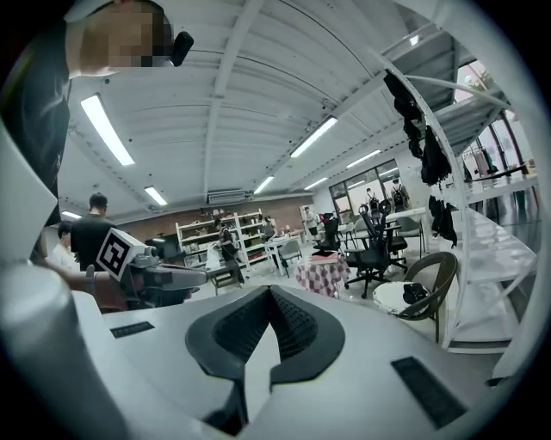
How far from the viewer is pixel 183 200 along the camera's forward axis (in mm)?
3737

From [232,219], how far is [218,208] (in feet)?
2.06

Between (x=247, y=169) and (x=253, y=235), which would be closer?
(x=247, y=169)

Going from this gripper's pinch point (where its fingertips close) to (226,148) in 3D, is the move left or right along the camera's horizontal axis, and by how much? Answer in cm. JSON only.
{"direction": "left", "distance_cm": 90.8}

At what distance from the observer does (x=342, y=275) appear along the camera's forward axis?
116.4 cm

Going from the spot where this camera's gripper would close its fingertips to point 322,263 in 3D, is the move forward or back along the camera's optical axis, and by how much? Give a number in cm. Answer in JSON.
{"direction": "forward", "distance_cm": 108.4}

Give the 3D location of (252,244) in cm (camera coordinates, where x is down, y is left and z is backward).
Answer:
(81.6, 70.6, -428.6)

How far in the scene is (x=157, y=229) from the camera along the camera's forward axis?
3.36m

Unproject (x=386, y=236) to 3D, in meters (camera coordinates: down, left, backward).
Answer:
(0.212, -1.425, -1.350)

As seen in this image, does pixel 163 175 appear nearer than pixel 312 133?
No

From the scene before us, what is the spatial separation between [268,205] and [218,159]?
2.46 metres

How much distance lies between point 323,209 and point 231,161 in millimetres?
3631

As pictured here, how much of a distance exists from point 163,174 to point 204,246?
7.536 feet

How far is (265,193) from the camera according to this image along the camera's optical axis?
4.64m

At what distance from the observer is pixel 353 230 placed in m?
2.81

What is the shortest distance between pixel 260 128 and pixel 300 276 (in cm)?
239.4

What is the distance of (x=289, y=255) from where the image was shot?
2697mm

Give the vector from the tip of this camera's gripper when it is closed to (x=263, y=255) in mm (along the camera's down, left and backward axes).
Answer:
(1160, 334, -4249)

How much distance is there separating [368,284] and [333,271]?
88.0cm

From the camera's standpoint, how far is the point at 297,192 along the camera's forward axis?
4.96 meters

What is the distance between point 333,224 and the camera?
2.64 m

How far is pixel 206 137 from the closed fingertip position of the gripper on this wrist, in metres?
2.40

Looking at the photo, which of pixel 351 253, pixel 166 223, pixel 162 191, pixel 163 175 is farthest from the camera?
pixel 166 223

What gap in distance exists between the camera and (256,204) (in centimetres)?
453.9

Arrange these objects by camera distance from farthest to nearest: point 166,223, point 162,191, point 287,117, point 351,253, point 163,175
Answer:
1. point 166,223
2. point 162,191
3. point 163,175
4. point 287,117
5. point 351,253

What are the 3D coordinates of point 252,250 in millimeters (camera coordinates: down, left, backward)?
(1020, 708, -4283)

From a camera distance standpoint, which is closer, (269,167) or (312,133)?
(312,133)
